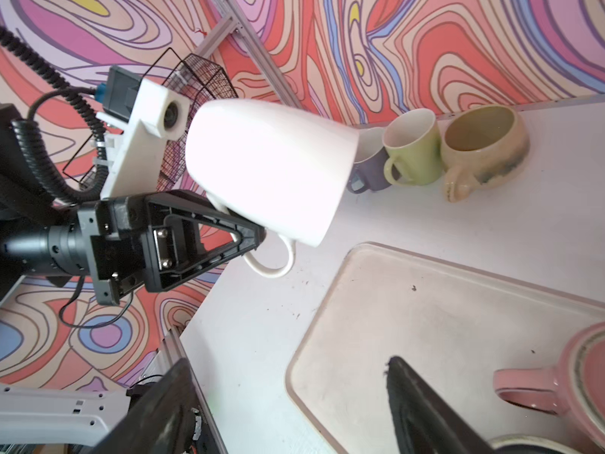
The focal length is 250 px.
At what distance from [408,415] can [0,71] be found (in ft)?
2.484

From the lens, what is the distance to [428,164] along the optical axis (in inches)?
17.05

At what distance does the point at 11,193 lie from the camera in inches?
6.08

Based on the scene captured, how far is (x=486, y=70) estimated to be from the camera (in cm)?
46.7

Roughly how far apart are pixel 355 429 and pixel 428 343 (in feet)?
0.455

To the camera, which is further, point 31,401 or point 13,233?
point 31,401

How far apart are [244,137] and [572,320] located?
36.3 cm

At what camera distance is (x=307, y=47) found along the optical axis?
638 millimetres

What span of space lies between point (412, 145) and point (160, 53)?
0.596m

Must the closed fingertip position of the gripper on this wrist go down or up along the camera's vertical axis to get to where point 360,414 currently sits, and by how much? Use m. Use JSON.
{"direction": "down", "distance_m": 0.177}

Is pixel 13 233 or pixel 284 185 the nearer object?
pixel 284 185

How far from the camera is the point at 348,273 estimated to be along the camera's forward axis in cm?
46.4

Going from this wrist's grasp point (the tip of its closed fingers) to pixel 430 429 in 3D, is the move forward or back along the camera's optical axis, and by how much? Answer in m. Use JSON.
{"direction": "back", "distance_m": 0.026}

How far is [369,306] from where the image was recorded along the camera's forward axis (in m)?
0.408

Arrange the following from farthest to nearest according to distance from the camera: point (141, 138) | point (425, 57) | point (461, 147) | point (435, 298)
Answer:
point (425, 57)
point (461, 147)
point (435, 298)
point (141, 138)

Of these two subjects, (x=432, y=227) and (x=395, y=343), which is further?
(x=432, y=227)

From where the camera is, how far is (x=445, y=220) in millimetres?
417

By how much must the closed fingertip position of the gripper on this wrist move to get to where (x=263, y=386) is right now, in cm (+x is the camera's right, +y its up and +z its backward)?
(-6.2, -21.1, -34.7)

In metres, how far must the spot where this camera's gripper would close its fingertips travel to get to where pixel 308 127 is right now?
0.122

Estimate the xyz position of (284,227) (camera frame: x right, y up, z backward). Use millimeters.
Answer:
(-12, 0, -165)

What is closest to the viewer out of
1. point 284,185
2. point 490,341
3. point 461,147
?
point 284,185

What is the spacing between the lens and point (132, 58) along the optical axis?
21.42 inches

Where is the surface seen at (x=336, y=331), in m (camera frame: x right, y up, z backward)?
(0.054, -0.159, -0.418)

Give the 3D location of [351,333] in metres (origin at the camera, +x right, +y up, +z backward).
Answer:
(0.074, -0.155, -0.401)

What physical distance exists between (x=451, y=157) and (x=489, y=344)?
0.227m

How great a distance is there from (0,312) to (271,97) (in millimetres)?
818

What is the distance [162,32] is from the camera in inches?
22.50
